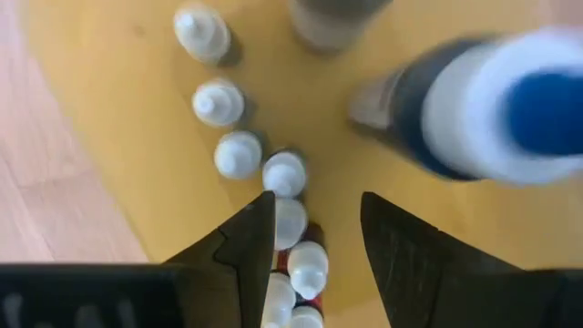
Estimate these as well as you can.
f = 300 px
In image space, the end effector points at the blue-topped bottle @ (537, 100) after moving up.
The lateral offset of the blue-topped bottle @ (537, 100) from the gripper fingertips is 2.9 cm right.
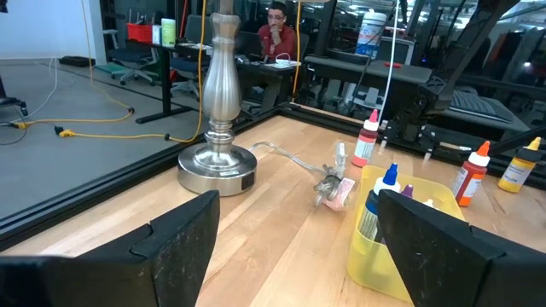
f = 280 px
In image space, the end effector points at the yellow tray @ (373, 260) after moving down.
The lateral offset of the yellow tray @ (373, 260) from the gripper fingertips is 8.4 cm right.
